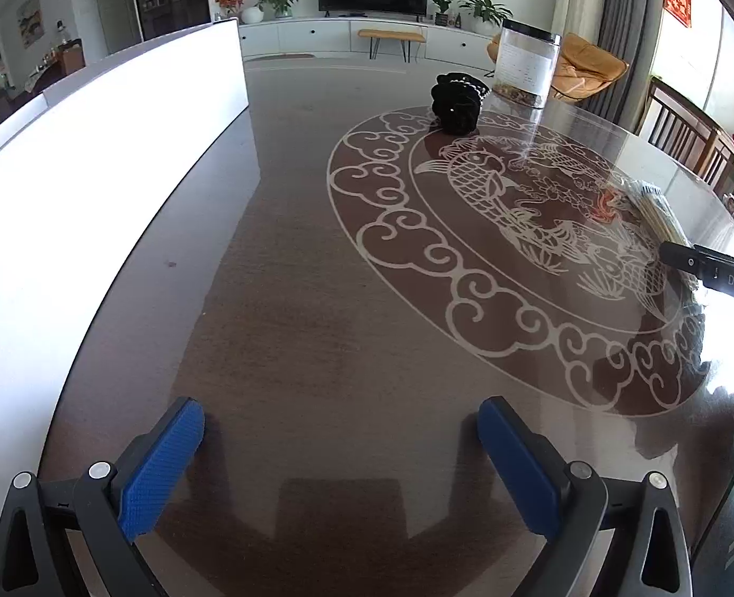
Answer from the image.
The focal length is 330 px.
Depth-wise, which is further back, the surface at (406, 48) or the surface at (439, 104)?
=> The surface at (406, 48)
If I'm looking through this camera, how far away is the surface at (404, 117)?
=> About 27.3 centimetres
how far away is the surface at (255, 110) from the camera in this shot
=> About 27.6 centimetres
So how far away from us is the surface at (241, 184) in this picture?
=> About 19.4 centimetres
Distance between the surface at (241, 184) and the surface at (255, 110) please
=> About 14.4 centimetres
